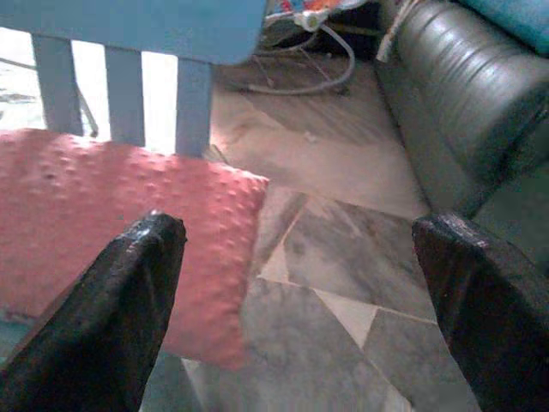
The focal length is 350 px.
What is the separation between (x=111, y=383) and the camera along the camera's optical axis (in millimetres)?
62

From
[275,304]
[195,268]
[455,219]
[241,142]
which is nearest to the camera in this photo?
[455,219]

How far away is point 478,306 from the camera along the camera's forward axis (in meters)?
0.07

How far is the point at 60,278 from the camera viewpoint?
29.9 centimetres

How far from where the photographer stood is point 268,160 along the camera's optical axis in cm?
100.3

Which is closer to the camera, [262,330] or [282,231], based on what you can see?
[262,330]

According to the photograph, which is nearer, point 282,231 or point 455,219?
point 455,219

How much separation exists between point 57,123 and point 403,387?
700 mm

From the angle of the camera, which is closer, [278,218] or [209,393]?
[209,393]

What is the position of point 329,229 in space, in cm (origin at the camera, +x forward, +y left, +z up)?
(85.5, -13.6, -6.7)

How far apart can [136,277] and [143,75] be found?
417 millimetres

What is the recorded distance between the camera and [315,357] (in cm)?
63.7

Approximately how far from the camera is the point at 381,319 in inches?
27.87

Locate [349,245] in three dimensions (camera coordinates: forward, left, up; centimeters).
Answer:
(82.8, -17.9, -10.4)

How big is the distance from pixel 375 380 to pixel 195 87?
0.57 metres

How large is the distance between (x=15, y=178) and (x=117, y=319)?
384 mm

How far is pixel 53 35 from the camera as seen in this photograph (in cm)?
40.2

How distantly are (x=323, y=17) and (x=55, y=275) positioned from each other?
1.18m

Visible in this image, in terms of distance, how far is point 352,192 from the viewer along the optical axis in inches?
37.18

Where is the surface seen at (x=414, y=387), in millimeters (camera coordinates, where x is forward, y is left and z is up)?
(622, -253, -334)

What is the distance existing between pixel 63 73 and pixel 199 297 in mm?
336

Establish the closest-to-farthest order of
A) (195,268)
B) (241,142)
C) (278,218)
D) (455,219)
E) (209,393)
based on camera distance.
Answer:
(455,219)
(195,268)
(209,393)
(278,218)
(241,142)

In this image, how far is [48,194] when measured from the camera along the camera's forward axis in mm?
349
